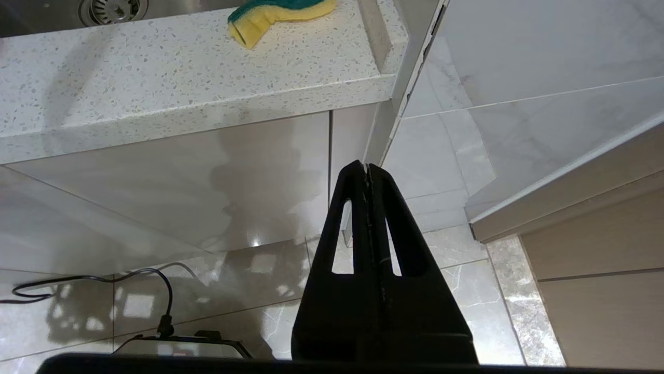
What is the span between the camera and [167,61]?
0.30 metres

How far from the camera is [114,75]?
0.29m

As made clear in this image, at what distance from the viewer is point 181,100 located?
288 mm

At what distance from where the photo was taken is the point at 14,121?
27.2 cm

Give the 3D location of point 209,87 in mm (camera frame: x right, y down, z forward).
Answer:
(-110, -90, 293)

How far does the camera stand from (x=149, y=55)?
0.969 ft

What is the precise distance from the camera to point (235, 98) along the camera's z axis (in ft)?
0.95

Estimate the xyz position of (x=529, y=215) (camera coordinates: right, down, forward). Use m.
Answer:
(0.507, 0.070, 0.858)

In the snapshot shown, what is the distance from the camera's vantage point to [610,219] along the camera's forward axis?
77.8 centimetres

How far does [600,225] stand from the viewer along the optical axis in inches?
31.83

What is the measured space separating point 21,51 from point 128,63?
0.10m

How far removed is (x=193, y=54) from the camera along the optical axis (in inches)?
11.75

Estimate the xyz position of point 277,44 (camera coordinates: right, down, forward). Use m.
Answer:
(-0.051, -0.130, 0.301)
